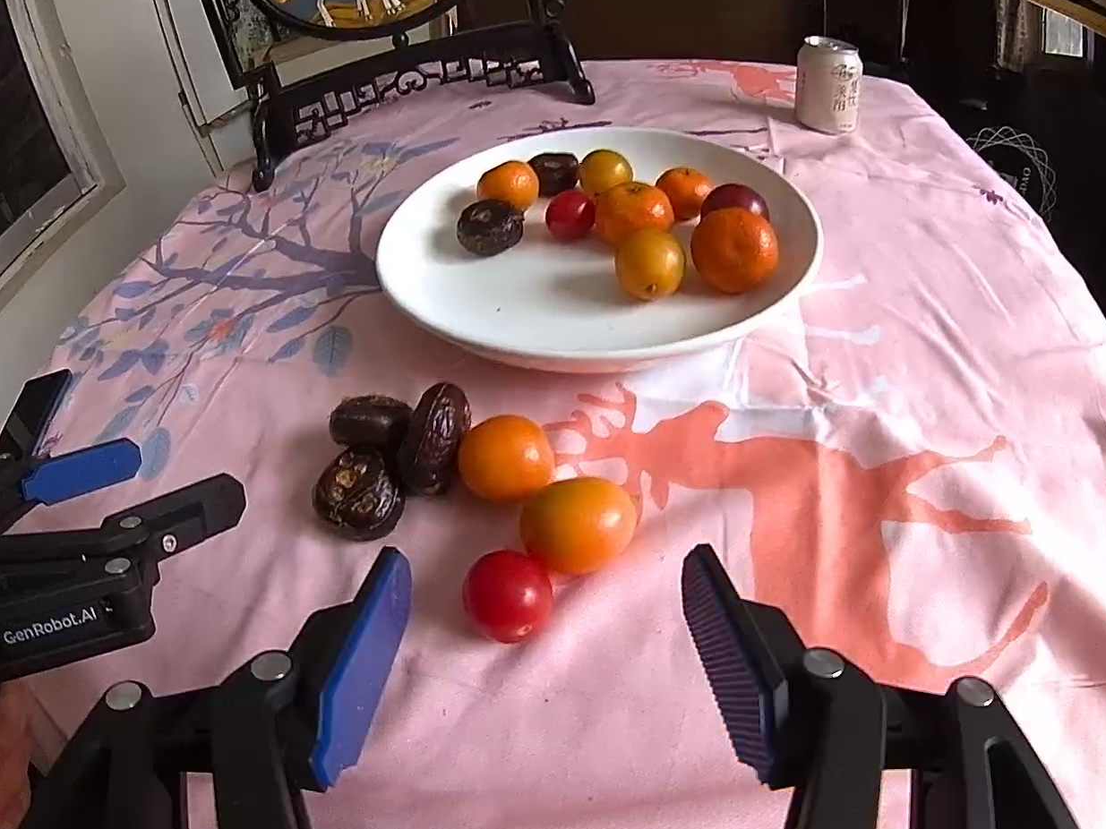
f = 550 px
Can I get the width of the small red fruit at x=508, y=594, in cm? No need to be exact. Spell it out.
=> three centimetres
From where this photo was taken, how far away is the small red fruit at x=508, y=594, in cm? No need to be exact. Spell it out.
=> seventeen centimetres
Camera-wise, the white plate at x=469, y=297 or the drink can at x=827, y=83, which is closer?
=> the white plate
